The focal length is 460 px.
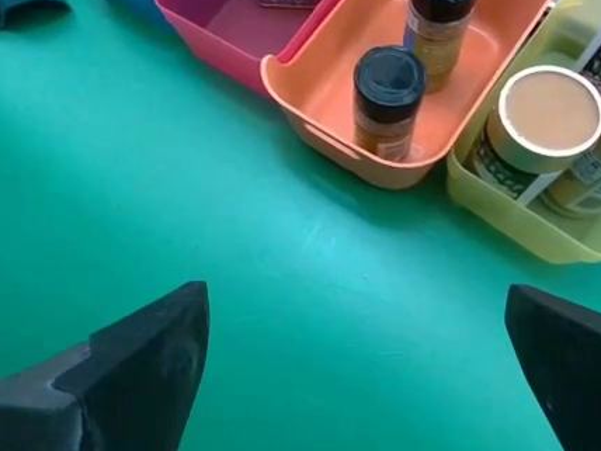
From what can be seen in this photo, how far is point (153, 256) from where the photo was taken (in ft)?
1.211

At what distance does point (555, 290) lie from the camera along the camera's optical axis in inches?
12.66

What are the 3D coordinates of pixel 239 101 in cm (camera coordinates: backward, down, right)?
(-40.3, -10.9, -5.4)

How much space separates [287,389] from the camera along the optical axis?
12.81 inches

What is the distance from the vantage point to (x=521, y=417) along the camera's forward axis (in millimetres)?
300

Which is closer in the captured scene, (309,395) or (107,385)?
(107,385)

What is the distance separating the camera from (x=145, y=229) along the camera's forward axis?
1.238ft

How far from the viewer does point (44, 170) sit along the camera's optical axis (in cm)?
40.6

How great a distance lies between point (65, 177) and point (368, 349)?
0.296 m

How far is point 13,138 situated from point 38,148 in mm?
29

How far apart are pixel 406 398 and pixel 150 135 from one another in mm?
300

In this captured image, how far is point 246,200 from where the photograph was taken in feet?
1.226

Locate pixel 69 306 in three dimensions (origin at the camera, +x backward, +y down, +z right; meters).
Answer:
(-0.365, 0.064, -0.182)

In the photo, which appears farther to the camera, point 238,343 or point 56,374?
point 238,343

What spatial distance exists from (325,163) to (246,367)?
171 mm

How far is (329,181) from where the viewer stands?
1.212ft

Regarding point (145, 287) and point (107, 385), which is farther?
point (145, 287)

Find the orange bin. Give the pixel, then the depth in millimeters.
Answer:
(450, 97), 372 millimeters
